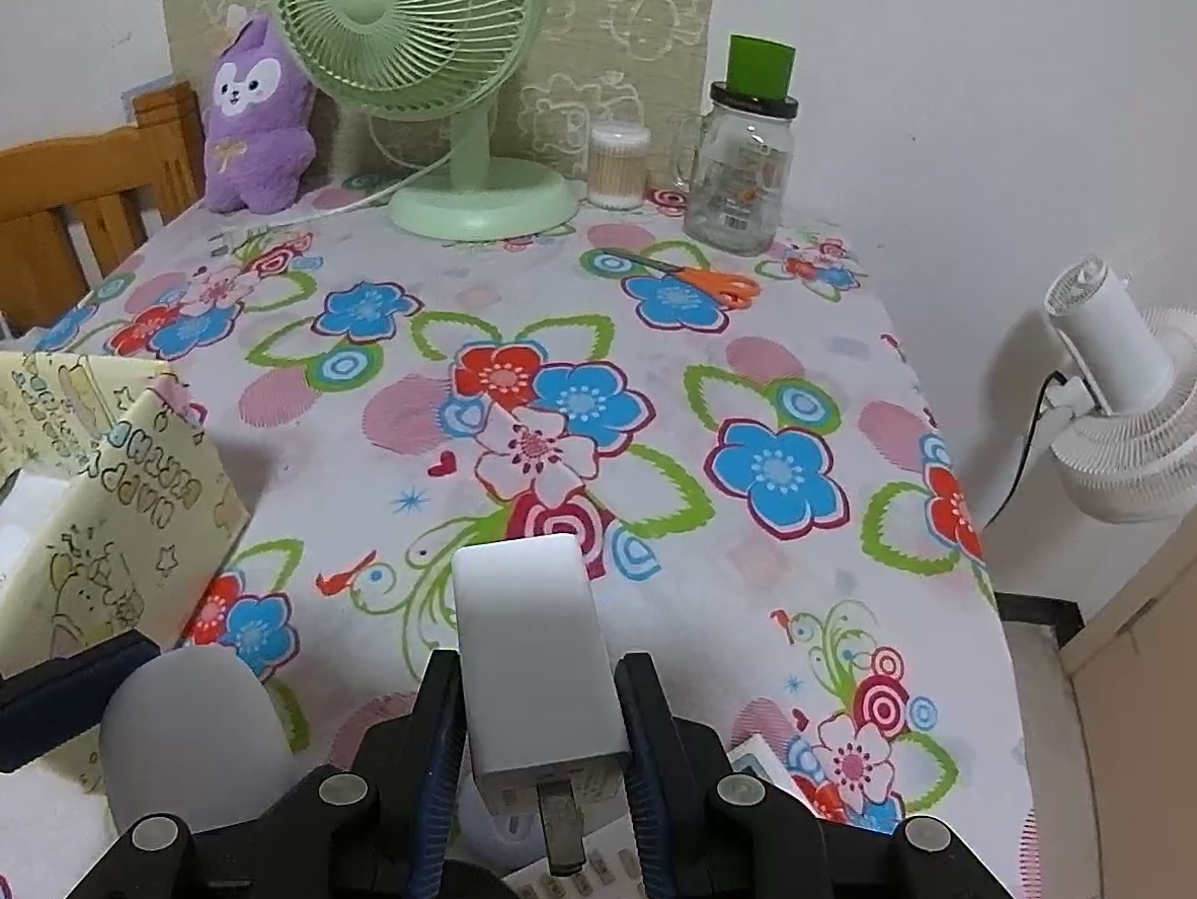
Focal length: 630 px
Q1. teleop here, will the white rectangular plastic charger block fit between the pads at 1 cm open?
A1. no

Q2. What distance separates the white rectangular plastic charger block at (x=535, y=641) from the flower-patterned worktop at (x=747, y=387), in cm? Use a full sentence.
A2. The white rectangular plastic charger block and the flower-patterned worktop sit about 29.8 cm from each other.

Q3. When you look at this picture and think about how far things are from the camera, which would you say is nearer, the flower-patterned worktop or the white rectangular plastic charger block? Use a full sentence.
A3. Of the flower-patterned worktop and the white rectangular plastic charger block, the camera is closer to the white rectangular plastic charger block.

